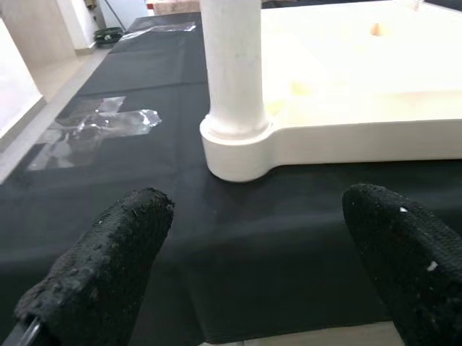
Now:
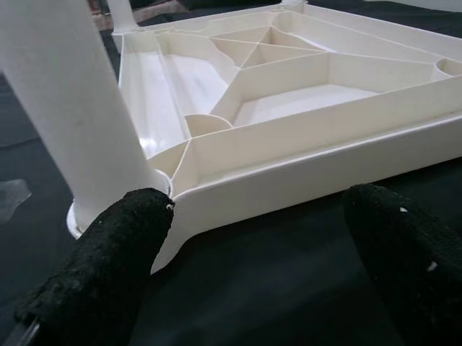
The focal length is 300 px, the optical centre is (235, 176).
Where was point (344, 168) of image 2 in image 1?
[408, 146]
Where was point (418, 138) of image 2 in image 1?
out of view
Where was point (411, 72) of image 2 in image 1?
out of view
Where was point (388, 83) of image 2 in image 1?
out of view
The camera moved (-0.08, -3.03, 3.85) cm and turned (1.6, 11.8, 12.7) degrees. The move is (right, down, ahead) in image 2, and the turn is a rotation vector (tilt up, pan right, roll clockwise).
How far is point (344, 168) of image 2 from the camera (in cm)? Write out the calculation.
Match in image 1: (408, 146)
Lens distortion: small
With the camera's turn undone = (408, 146) rotated by (-1.6, -11.8, -12.7) degrees = (325, 129)
Shift in y = 129 - 168 = -39 px
Pixels from centre = 129 - 176 = -47 px
Depth = (focal length · move down - pixels from centre · move ahead) / shift = (300 · (-3.03) - (-47) · 3.85) / (-39) = (-909 - (-180.95)) / (-39) = -728.05 / (-39) = 18.7 cm
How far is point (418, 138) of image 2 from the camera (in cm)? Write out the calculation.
Match in image 1: out of view, so can't triangulate
Depth ≈ 18.9 cm
